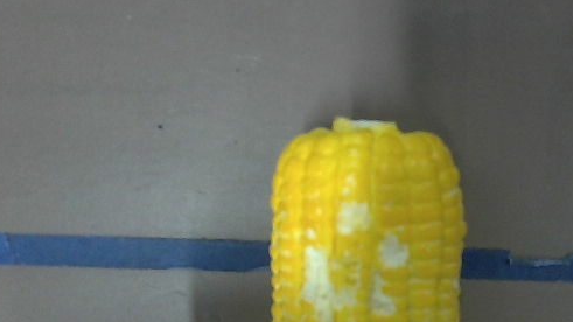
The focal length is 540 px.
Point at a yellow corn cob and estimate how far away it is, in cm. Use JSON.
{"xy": [368, 200], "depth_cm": 12.1}
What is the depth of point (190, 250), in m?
0.170
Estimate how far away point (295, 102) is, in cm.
16.6
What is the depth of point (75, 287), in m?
0.171
